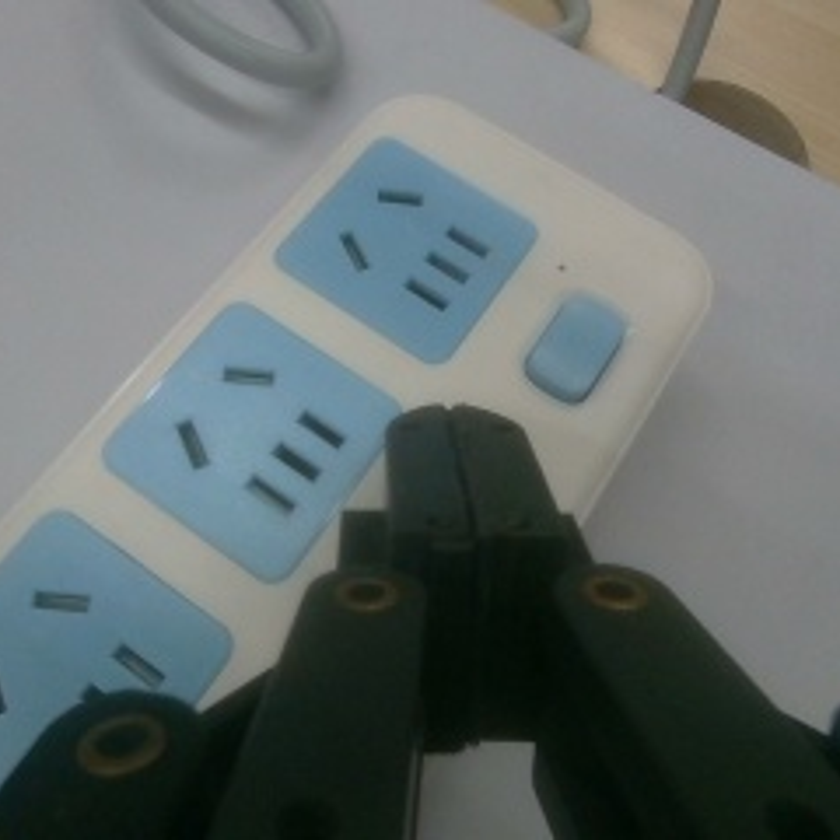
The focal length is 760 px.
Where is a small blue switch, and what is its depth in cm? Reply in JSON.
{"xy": [575, 351], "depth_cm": 12.4}
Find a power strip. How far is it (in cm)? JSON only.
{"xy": [449, 278], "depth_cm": 12.8}
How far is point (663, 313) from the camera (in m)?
0.129
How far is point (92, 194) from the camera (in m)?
0.164
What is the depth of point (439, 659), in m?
0.078
